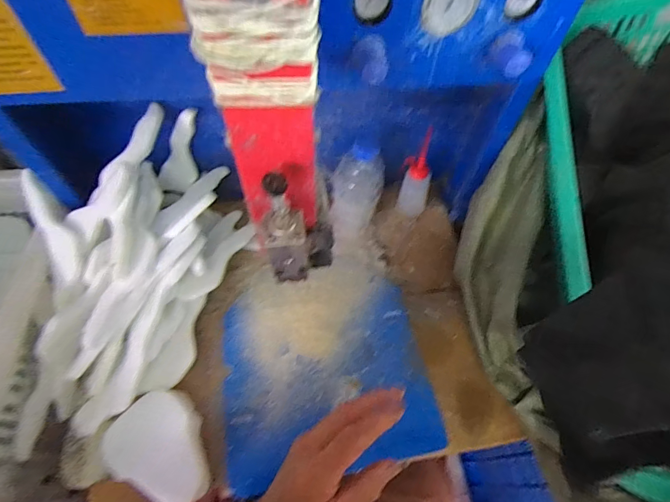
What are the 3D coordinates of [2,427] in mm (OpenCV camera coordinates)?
(-448, 238, 502)

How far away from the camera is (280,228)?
1.017ft

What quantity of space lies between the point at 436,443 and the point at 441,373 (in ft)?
0.316

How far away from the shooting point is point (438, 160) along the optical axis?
0.723m

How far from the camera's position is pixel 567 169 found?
0.426 meters

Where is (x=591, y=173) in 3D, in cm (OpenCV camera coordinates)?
(34.7, -10.5, 50.5)

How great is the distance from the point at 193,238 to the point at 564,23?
53.3 centimetres

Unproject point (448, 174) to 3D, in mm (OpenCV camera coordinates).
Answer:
(227, -154, 747)

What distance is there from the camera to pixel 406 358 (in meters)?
0.577

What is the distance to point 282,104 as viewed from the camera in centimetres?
23.2

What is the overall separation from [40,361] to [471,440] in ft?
1.989

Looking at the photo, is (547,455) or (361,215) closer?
(547,455)

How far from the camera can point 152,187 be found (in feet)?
1.883

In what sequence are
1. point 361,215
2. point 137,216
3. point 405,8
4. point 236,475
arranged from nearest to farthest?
point 405,8
point 236,475
point 137,216
point 361,215

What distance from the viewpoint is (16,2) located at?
0.337 metres

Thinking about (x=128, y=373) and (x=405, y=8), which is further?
(x=128, y=373)

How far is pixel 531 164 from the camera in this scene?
0.574 metres

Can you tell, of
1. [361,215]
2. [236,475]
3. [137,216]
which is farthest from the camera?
[361,215]

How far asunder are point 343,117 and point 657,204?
44.4 cm

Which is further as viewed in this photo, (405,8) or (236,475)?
(236,475)

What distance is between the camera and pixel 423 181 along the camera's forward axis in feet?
2.178

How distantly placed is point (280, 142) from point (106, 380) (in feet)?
1.485

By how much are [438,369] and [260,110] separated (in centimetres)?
47.6
